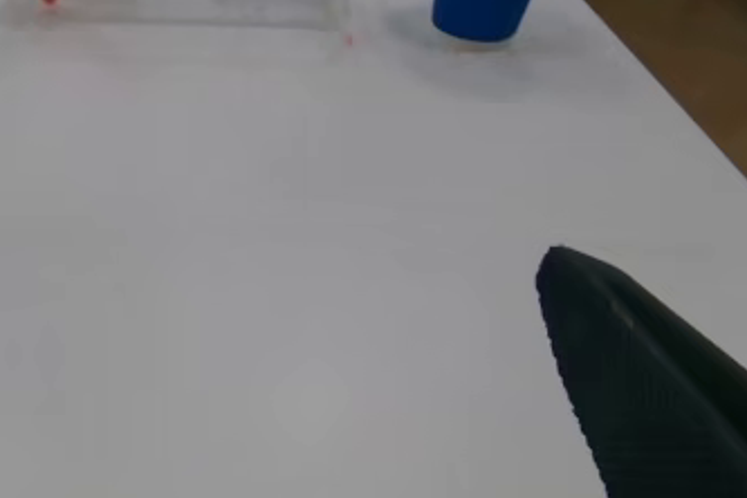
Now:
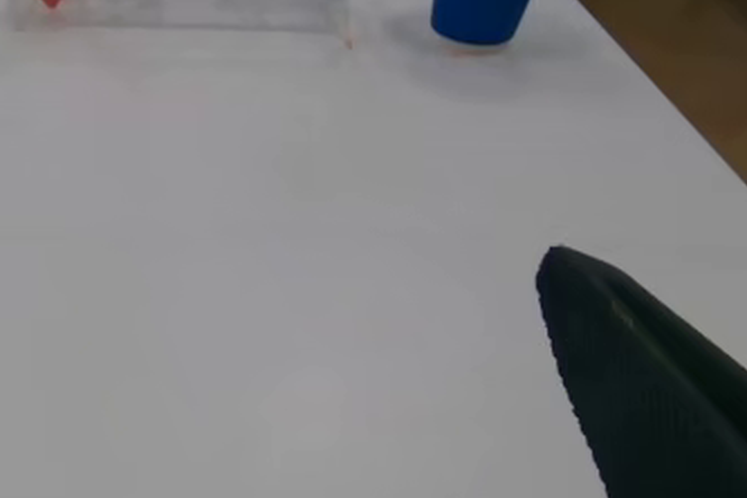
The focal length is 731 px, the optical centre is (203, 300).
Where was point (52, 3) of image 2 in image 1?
out of view
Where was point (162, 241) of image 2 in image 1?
[161, 240]
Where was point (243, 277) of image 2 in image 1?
[243, 277]
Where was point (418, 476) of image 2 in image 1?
[420, 480]
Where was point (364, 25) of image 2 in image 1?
[365, 21]
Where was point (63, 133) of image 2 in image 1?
[62, 131]
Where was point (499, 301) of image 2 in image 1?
[501, 302]
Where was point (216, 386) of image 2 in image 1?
[216, 389]
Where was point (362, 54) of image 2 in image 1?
[363, 51]
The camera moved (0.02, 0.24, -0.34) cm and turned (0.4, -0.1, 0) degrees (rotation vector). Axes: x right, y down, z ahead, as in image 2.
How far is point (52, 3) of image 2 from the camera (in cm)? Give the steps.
In image 1: out of view, so can't triangulate
Estimated depth: about 52.0 cm
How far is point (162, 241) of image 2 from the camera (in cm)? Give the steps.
In image 1: (161, 240)
Lens distortion: small
Corrected for the turn = (161, 240) rotated by (-0.4, 0.1, 0) degrees = (162, 245)
Parallax in y = 245 - 241 = 4 px, too small to triangulate
Estimated depth: about 35.0 cm
